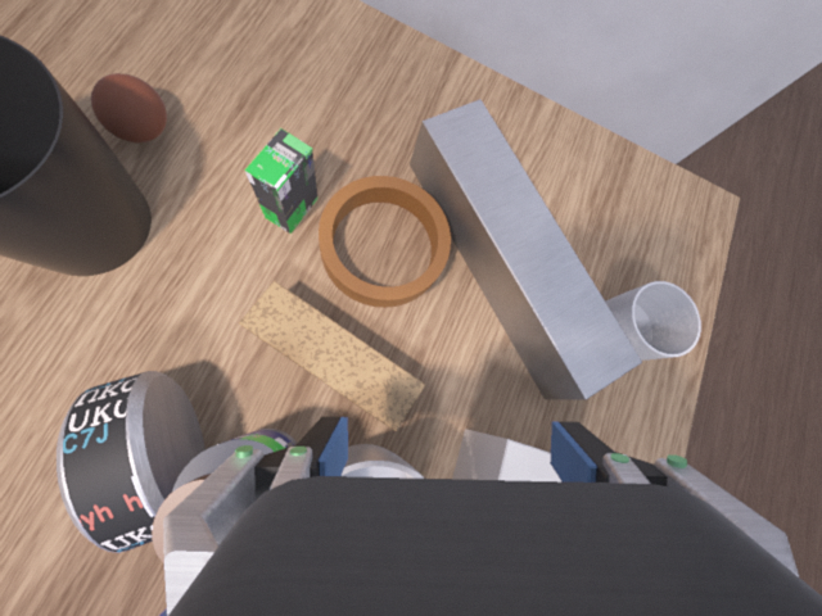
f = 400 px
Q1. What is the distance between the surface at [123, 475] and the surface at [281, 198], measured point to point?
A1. 164 mm

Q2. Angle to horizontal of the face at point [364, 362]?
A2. 0 deg

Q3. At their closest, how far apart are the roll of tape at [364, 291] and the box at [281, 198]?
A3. 15 mm

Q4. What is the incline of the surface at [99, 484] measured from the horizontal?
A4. 8 deg

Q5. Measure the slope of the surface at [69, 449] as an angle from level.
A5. 15 deg

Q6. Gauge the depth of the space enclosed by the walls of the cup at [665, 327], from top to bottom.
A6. 43 mm

